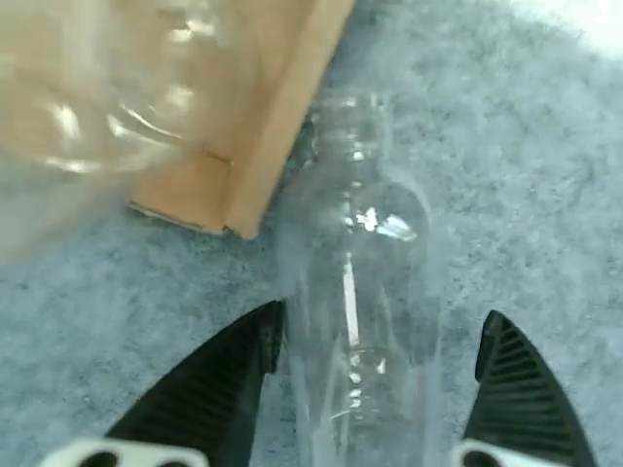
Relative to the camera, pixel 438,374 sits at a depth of 147 mm.
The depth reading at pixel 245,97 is 113 mm.
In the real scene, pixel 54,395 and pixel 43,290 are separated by 43 mm, point to point.
